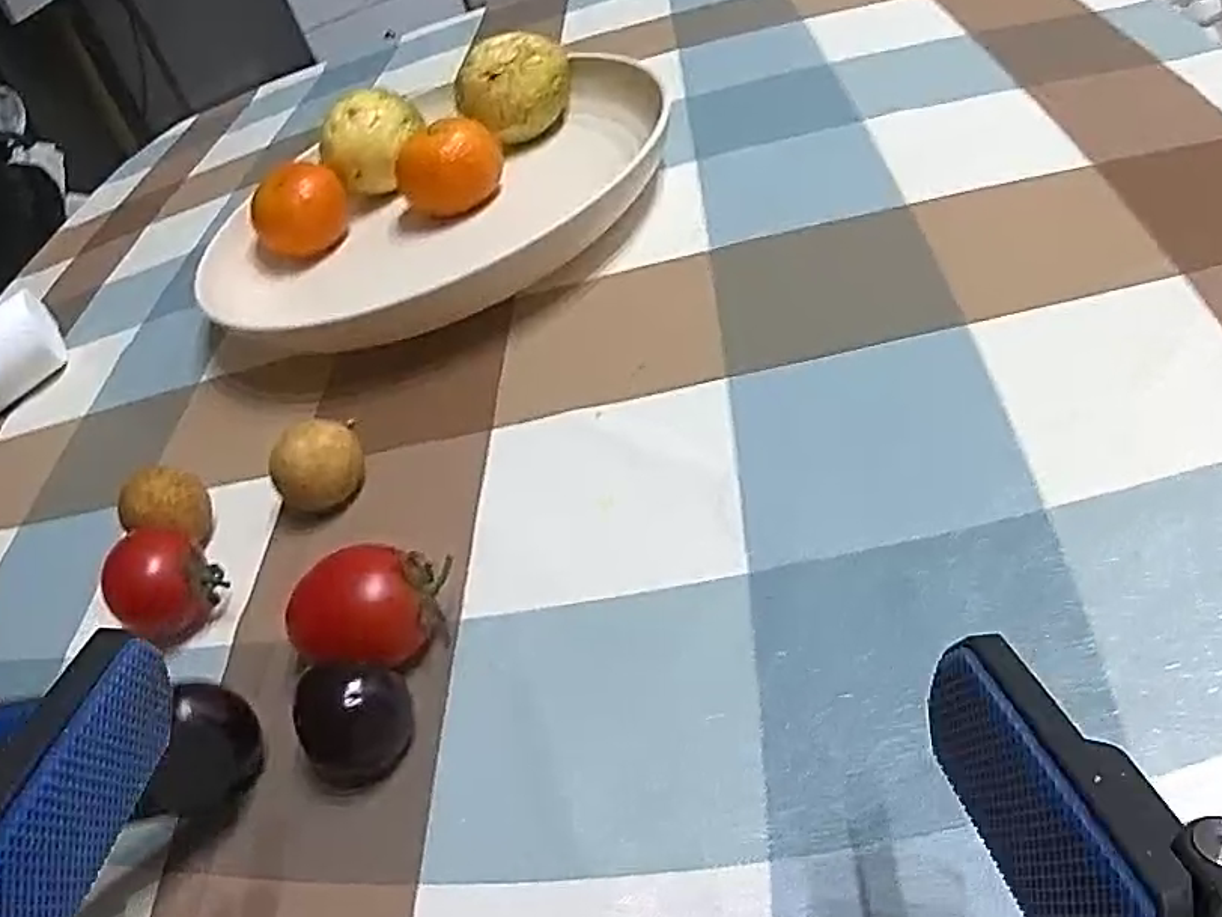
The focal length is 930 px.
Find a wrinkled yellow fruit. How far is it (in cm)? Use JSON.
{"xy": [519, 79], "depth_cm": 38.1}
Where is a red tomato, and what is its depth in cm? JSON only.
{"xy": [369, 609], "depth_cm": 19.2}
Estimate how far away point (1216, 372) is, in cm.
19.2
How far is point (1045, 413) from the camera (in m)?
0.204
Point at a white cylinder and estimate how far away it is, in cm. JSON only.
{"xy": [9, 350], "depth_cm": 38.6}
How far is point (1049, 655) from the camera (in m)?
0.159
